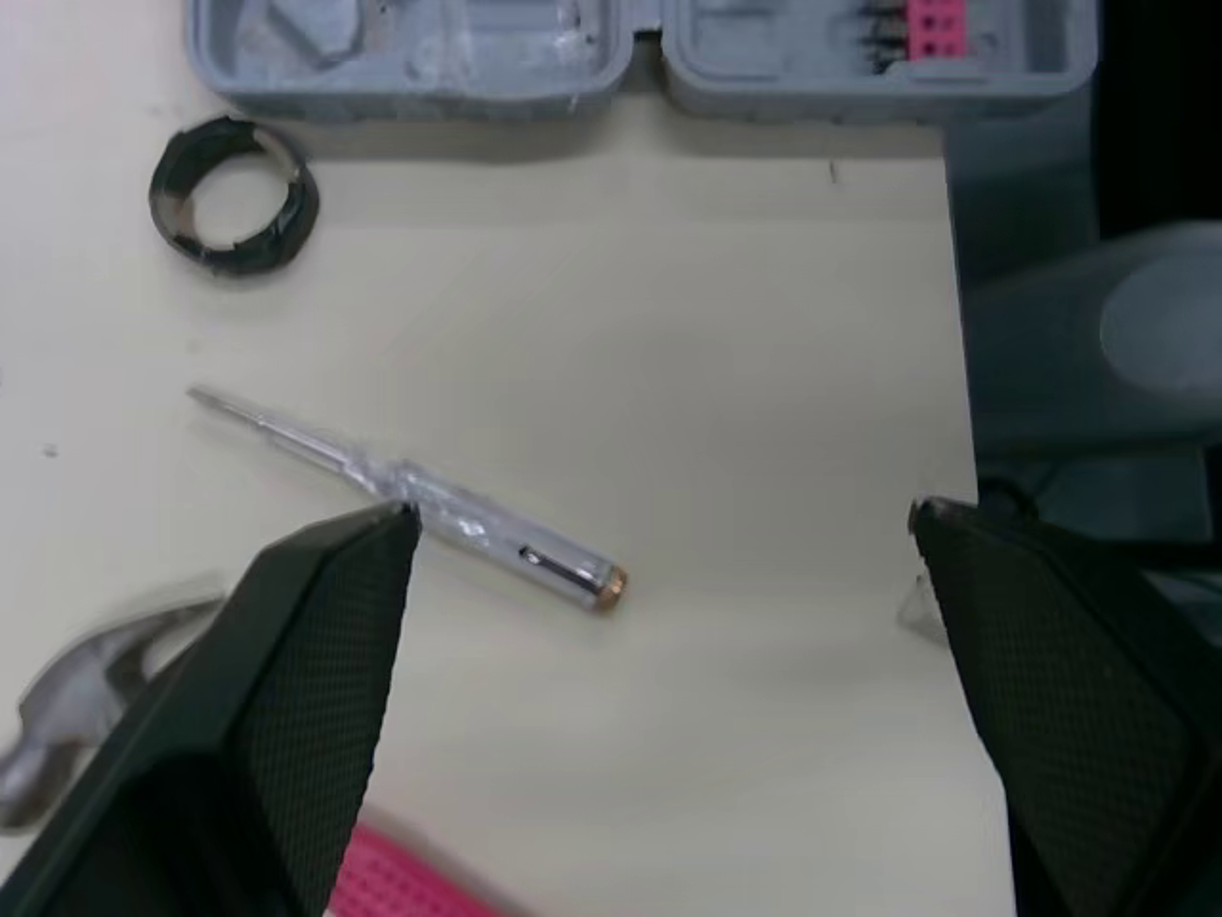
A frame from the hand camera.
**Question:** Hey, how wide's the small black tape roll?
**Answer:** Somewhere near 44 mm.

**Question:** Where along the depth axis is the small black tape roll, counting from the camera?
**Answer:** 212 mm, roughly.

